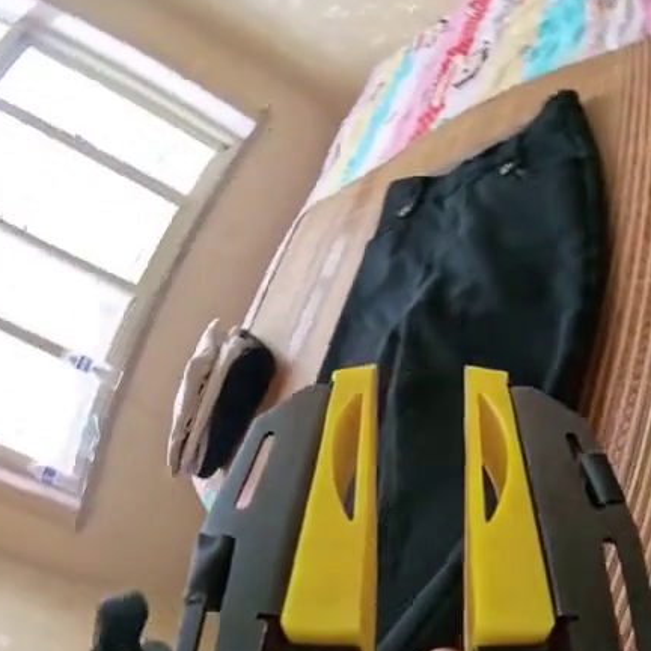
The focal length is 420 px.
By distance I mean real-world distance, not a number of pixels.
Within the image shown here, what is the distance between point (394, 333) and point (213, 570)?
0.48 metres

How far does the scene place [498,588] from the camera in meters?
0.06

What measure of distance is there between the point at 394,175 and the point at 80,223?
1.58 meters

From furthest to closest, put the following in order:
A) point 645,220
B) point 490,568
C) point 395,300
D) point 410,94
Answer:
point 410,94 > point 395,300 > point 645,220 > point 490,568

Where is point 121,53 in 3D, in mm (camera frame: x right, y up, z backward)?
(-1031, 1320, -1749)

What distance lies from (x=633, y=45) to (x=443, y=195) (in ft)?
1.22

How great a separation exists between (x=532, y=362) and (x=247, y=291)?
62.39 inches

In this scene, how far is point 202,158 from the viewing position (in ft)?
6.76

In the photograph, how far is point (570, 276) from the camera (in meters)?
0.34

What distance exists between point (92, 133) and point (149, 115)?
0.30m

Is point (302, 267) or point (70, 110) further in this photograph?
point (70, 110)

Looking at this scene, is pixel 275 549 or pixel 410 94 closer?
pixel 275 549

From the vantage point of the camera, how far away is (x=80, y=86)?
1.84 meters

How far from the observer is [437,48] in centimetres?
111.0

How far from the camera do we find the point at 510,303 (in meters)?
0.40

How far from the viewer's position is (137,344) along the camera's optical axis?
1684 millimetres

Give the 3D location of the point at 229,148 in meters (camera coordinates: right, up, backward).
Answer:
(-0.487, 0.866, -2.007)

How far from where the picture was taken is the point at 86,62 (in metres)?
1.79

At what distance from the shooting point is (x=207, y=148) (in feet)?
6.80

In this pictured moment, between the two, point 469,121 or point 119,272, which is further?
point 119,272

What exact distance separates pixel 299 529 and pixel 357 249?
0.82 metres

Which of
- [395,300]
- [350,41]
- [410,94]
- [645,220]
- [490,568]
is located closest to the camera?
[490,568]

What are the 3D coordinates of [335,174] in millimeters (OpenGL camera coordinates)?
(20, 478, -1314)
